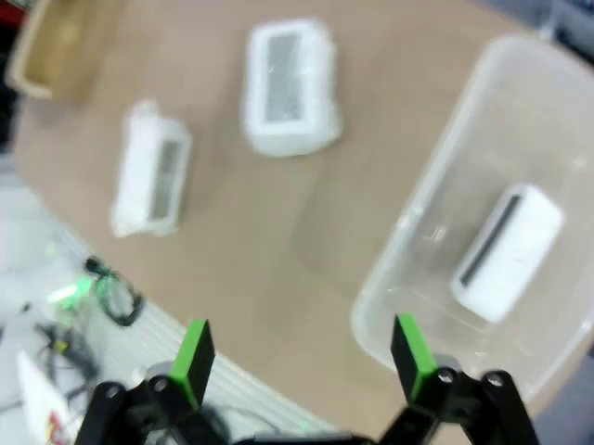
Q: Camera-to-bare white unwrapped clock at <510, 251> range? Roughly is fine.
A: 272 mm
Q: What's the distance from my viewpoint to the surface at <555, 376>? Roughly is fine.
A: 322 mm
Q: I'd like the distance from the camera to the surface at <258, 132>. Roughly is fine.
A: 337 mm
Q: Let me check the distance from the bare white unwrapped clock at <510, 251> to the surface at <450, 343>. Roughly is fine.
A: 151 mm
